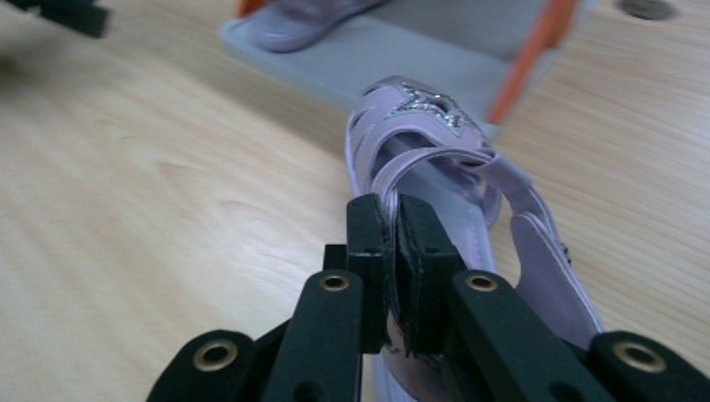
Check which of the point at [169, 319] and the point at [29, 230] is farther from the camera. The point at [29, 230].
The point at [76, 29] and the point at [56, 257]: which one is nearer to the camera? The point at [56, 257].
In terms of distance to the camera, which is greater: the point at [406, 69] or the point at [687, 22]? The point at [687, 22].
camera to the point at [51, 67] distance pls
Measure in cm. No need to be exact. 30 cm.
